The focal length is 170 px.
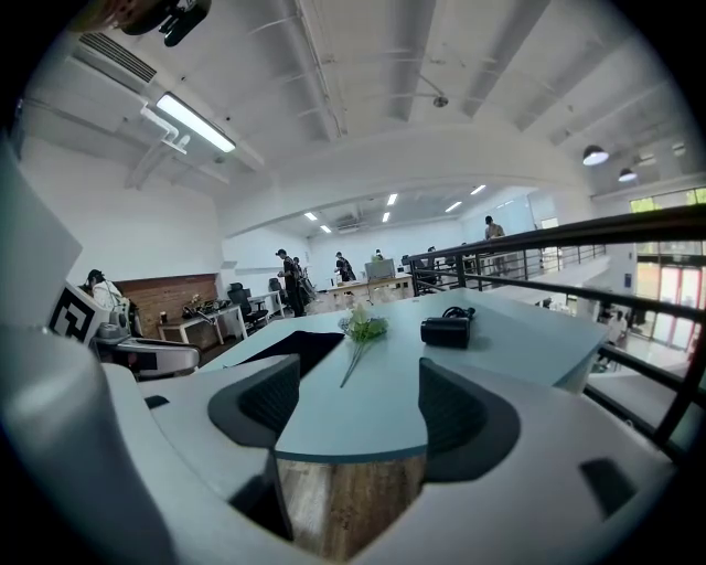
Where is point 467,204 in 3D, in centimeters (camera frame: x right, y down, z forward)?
(386.2, -258.5, 486.6)

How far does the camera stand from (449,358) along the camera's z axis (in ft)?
1.06

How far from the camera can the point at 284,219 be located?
2.83 m

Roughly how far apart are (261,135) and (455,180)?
10.947ft

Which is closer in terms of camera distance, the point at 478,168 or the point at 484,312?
the point at 484,312

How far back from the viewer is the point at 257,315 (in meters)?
3.06

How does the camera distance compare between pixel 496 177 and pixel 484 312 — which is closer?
pixel 484 312

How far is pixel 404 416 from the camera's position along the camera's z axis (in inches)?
8.22

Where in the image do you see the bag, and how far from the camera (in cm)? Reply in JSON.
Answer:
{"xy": [296, 347], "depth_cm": 52.6}

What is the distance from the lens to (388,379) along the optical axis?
12.15 inches

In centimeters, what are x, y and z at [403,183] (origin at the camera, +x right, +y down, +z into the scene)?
(79.2, -158.7, 249.4)

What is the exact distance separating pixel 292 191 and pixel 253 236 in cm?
211.1

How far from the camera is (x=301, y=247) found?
6.10 meters

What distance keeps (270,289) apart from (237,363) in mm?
4719

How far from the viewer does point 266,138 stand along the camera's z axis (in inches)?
81.85

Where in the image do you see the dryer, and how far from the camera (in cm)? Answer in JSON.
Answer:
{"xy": [447, 329], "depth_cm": 36.3}

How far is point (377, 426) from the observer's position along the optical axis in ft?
0.66

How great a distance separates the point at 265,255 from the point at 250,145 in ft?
9.70

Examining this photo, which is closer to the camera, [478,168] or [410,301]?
[410,301]
